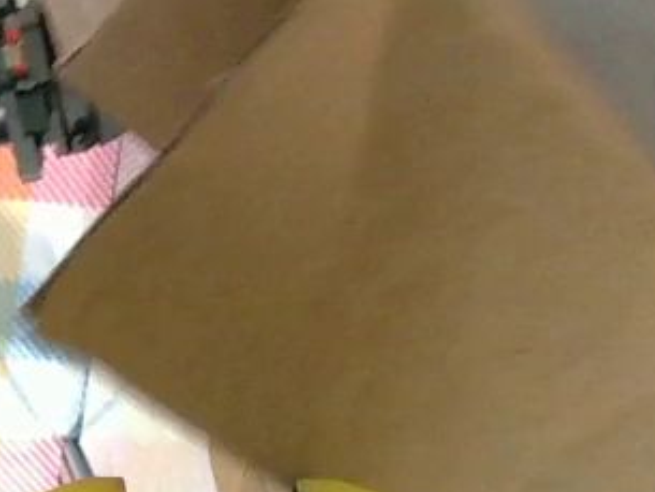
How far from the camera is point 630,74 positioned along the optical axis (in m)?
0.279

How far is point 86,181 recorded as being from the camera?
0.872m

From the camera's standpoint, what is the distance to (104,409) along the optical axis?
78.8cm

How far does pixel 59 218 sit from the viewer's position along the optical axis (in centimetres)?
86.6

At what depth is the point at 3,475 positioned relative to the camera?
894mm

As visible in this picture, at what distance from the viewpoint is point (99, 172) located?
877 millimetres
